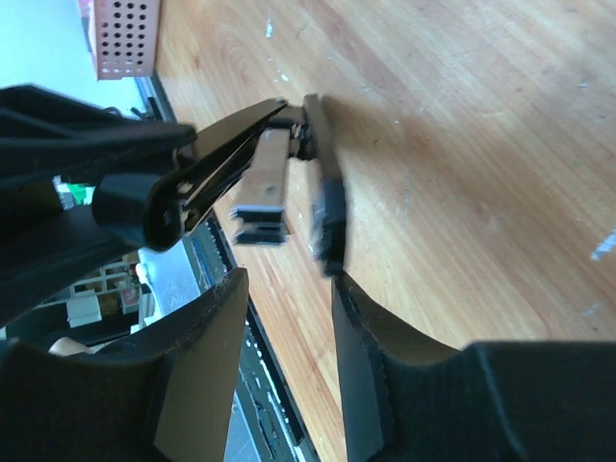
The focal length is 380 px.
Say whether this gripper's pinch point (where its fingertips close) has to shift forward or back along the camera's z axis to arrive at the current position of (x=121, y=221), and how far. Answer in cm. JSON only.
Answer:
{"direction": "back", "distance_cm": 2.5}

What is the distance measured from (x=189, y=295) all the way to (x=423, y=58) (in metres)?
0.54

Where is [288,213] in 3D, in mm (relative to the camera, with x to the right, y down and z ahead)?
(-14, -12, 299)

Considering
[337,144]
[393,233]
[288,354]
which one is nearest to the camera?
[393,233]

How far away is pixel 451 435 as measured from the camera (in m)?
0.04

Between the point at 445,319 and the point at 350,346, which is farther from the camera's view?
the point at 445,319

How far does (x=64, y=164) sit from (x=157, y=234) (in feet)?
0.12

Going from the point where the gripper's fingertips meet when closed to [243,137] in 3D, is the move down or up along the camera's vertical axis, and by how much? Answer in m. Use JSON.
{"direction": "up", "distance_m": 0.063}

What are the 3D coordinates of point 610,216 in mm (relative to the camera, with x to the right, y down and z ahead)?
(99, -4, 120)

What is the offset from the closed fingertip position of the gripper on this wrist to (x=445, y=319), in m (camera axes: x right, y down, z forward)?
(0.075, 0.025, 0.034)

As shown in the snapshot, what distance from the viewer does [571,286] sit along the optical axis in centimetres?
13.3

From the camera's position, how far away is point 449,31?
6.17 inches

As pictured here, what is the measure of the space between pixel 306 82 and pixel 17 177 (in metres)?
0.18

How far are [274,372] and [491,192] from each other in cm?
29.9

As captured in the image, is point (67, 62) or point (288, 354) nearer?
point (288, 354)

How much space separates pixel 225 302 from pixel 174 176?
0.169ft

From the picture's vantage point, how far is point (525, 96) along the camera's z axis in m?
0.14

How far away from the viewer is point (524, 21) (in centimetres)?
13.2

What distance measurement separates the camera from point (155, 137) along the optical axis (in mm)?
133

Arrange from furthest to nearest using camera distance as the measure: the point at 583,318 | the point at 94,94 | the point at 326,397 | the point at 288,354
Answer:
the point at 94,94 > the point at 288,354 > the point at 326,397 > the point at 583,318

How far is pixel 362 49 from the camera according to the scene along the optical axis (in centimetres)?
20.1

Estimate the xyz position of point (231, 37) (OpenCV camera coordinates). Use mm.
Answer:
(-66, -172, 335)

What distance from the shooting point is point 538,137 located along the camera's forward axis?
0.439ft

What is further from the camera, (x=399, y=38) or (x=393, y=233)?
(x=393, y=233)

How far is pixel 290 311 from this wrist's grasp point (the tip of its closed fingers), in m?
0.18

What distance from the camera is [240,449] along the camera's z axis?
510 mm

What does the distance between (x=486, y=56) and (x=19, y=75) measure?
853 millimetres
